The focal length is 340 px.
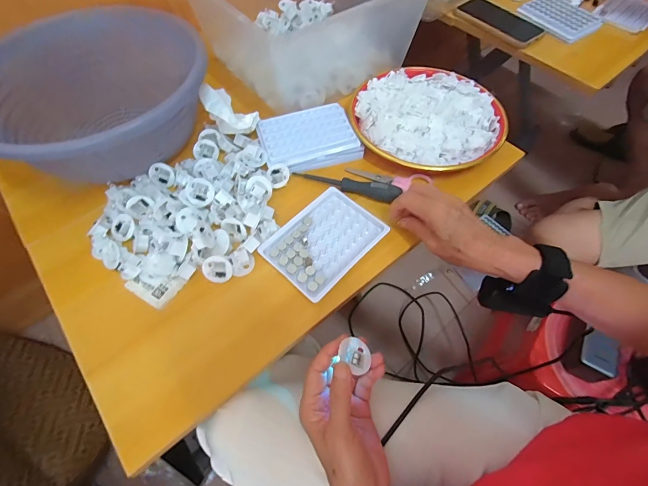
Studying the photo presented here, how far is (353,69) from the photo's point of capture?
1.869 ft

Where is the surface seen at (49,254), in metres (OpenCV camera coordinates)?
(-0.323, 0.013, 0.401)

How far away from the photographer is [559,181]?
3.562ft

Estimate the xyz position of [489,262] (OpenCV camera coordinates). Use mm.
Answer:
(165, 19, 340)

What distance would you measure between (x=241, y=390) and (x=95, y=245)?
24.1cm

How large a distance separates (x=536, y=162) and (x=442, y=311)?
61.9cm

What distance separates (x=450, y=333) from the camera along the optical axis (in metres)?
0.842

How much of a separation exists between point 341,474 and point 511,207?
3.356 ft

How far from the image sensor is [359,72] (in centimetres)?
57.0

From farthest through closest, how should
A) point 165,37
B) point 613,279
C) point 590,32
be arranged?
point 590,32 → point 165,37 → point 613,279

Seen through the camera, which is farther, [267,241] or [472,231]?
[267,241]

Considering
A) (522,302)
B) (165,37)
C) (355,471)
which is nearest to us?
(355,471)

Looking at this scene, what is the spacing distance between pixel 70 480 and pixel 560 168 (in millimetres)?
1462

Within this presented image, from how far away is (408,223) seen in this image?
39.8cm

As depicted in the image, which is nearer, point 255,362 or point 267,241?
point 255,362

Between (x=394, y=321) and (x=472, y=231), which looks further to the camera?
(x=394, y=321)

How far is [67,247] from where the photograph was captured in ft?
1.347

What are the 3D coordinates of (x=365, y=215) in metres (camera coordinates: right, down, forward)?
(0.051, -0.035, 0.425)

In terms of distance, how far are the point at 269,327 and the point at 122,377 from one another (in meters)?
0.143

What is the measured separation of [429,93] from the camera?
526 mm

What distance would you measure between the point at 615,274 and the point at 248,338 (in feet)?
1.195

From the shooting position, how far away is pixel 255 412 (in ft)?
1.084

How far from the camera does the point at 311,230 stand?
41.5 cm
